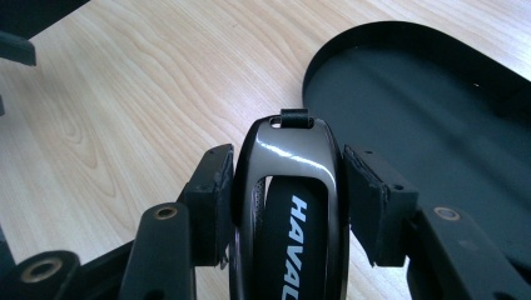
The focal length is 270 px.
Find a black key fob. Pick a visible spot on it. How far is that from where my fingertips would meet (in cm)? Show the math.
Where the fingertips would meet: pixel (286, 165), depth ≈ 11.2 cm
Black key fob: pixel (288, 204), depth ≈ 8.4 cm
Ahead = object depth - fingertip depth = 8.4 - 11.2 = -2.8 cm
Right of the fingertips ≈ -0.2 cm
Down from the fingertips ≈ 1.0 cm
Straight-line distance = √(ahead² + right² + down²) = √((-2.8)² + (-0.2)² + 1.0²) = 3.0 cm
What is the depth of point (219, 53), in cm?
29.9
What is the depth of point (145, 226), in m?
0.062
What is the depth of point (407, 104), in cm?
25.2
